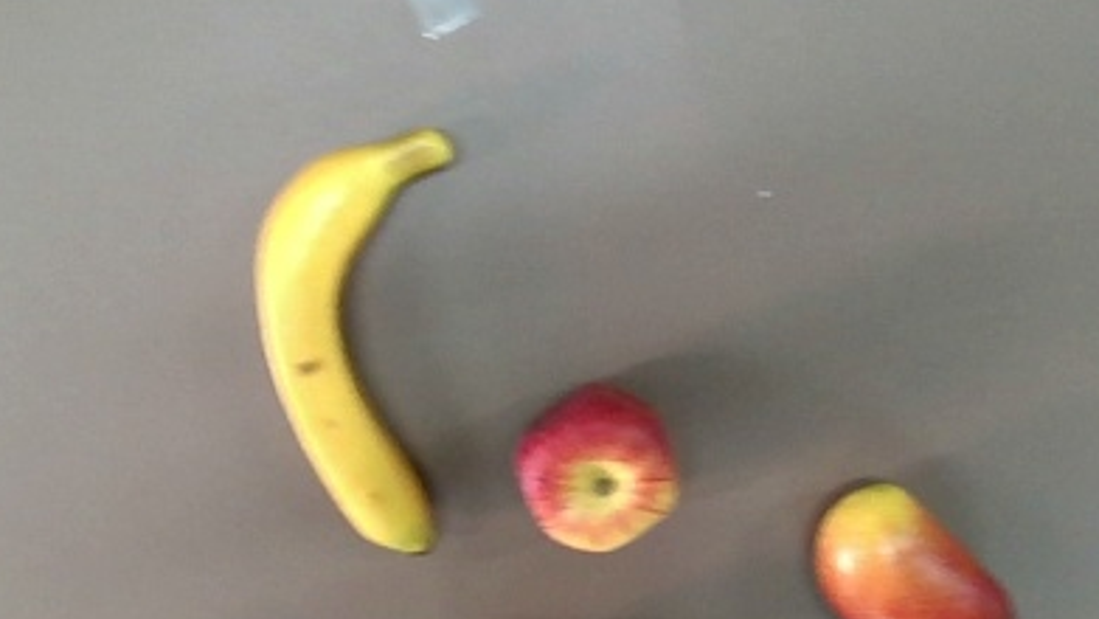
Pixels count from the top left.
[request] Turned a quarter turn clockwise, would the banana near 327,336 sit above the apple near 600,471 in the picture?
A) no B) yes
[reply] B) yes
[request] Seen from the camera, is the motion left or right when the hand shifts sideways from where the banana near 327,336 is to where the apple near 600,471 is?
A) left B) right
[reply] B) right
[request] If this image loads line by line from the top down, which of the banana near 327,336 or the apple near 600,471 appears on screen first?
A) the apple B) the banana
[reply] B) the banana
